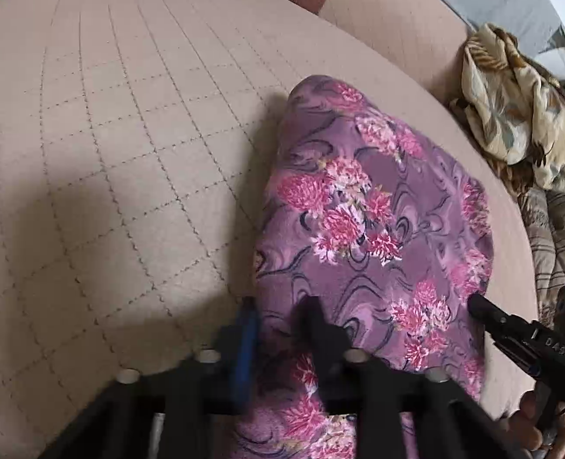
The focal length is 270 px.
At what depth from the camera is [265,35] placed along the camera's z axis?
0.254 m

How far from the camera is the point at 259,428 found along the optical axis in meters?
0.091

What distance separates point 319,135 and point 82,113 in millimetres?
156

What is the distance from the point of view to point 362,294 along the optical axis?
0.422 feet

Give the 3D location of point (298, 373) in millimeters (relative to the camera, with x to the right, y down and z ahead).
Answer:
(7, 60, 100)

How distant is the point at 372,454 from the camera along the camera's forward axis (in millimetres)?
38

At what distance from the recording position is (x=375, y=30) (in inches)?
16.39

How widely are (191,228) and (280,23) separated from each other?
325 mm

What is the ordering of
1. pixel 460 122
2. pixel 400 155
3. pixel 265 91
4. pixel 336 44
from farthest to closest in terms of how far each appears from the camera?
pixel 460 122
pixel 336 44
pixel 265 91
pixel 400 155

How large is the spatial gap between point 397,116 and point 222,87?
0.243 metres

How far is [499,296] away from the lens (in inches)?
11.47

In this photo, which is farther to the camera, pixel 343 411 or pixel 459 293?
pixel 459 293

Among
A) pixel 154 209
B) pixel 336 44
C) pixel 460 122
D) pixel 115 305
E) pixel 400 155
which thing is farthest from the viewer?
pixel 460 122

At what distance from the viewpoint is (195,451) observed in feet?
0.129

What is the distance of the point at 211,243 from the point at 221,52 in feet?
0.618

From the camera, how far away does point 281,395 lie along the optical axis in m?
0.097

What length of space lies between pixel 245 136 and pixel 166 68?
0.309 ft

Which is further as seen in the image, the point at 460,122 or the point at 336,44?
the point at 460,122

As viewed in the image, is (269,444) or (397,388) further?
(269,444)

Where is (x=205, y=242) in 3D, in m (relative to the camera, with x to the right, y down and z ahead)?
(-0.042, 0.007, 0.140)

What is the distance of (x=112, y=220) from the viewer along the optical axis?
0.120 meters

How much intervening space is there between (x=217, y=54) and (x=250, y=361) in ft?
0.809

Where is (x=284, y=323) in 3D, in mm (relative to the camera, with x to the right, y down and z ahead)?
(1, 39, 106)
